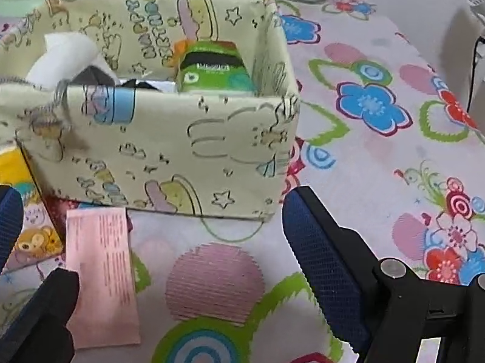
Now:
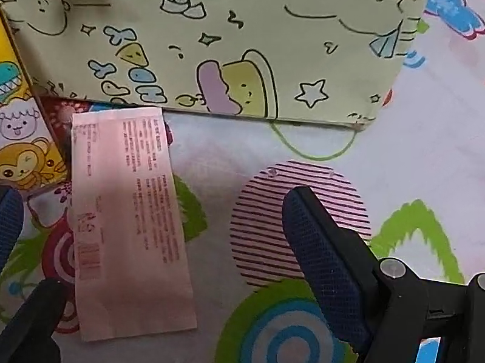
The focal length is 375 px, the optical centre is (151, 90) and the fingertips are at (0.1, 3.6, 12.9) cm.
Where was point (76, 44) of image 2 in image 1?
[68, 168]
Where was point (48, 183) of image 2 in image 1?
[50, 254]
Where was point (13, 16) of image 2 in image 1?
[28, 149]
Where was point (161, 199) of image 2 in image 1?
[120, 265]
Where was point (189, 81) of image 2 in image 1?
[140, 192]
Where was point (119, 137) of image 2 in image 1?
[97, 226]
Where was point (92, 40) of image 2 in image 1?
[79, 166]
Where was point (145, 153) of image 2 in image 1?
[112, 237]
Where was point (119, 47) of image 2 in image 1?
[96, 171]
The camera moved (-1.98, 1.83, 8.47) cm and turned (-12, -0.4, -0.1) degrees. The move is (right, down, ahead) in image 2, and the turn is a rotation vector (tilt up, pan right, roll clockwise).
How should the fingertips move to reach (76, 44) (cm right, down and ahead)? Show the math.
Same point in image 1: (68, 168)
Lens distortion: too large to triangulate
Depth by eye ≈ 14.4 cm
Right of the camera = (x - centre x) × depth / focal length = (76 - 151) × 14.4 / 375 = -2.9 cm
Down from the camera = (y - centre y) × depth / focal length = (44 - 90) × 14.4 / 375 = -1.8 cm
From the fingertips = (right, down, depth) - fingertips = (-2.9, -1.8, 14.4) - (0.1, 3.6, 12.9) = (-3.0, -5.4, 1.5) cm
Between the fingers? no
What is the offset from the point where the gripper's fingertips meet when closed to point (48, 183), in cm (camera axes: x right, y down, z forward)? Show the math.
Same point in image 1: (50, 254)
Lens distortion: too large to triangulate
Depth by eye ≈ 14.1 cm
Right of the camera ≈ -4.1 cm
Down from the camera ≈ 3.7 cm
From the fingertips = (right, down, depth) - fingertips = (-4.1, 3.7, 14.1) - (0.1, 3.6, 12.9) = (-4.2, 0.1, 1.2) cm
Between the fingers? maybe
